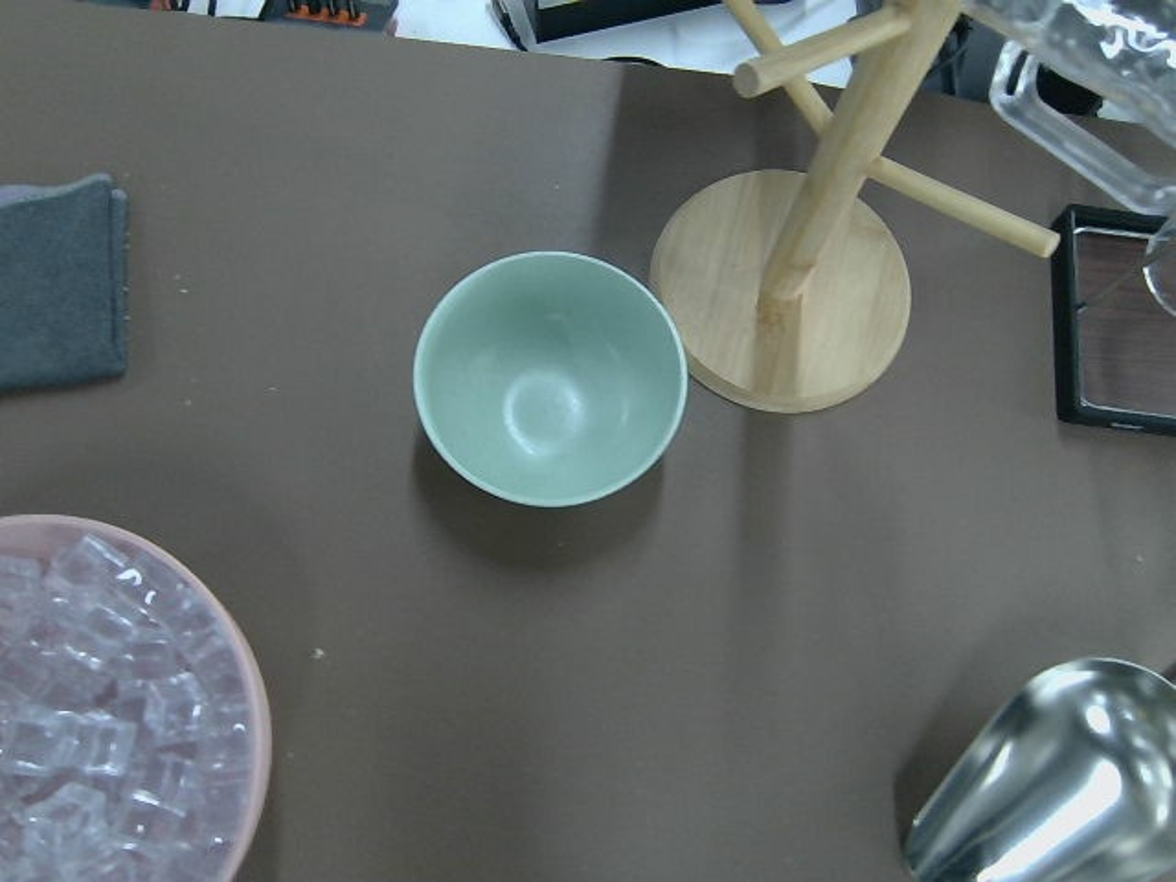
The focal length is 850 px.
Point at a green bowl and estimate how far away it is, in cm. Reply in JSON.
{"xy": [548, 368], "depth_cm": 46.8}
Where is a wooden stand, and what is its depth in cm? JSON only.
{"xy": [781, 283], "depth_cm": 46.2}
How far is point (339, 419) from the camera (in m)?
0.467
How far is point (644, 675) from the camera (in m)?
0.432
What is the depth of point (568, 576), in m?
0.445
